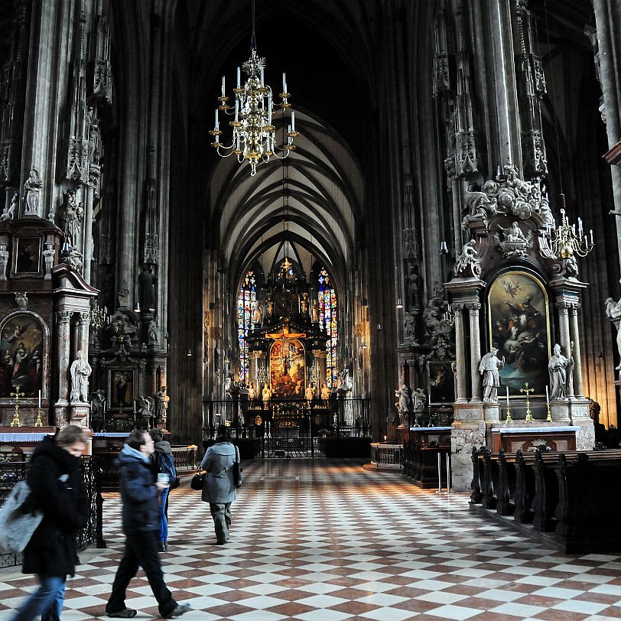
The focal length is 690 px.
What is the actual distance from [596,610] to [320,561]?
113 inches

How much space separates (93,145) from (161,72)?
9705 millimetres

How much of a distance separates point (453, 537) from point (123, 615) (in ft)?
15.3

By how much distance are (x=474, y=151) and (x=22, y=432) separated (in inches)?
439

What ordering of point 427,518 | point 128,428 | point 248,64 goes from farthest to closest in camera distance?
1. point 128,428
2. point 248,64
3. point 427,518

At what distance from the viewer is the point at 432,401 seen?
21797 millimetres

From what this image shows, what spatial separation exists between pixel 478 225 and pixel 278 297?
37917 millimetres

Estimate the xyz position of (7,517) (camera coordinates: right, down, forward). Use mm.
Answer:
(-1666, 1136, 3797)

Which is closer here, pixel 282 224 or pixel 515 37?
pixel 515 37

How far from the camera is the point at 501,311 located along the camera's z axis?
14.6m

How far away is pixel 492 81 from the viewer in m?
15.6

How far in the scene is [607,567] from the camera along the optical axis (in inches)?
254

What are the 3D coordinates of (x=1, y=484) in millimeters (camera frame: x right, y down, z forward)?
(-3455, 1943, 7719)

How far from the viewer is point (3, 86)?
53.0 ft

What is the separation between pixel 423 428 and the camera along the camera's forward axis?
18094 millimetres

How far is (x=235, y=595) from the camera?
18.7ft

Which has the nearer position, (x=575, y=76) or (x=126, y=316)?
(x=126, y=316)

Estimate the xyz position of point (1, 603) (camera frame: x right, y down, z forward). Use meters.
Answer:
(-2.42, 2.30, 5.41)

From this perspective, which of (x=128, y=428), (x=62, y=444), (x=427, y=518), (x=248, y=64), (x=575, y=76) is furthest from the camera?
(x=575, y=76)

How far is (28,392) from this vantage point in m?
14.3

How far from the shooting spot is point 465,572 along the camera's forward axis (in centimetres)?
642

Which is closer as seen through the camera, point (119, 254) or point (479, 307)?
point (479, 307)

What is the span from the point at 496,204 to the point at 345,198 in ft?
97.4
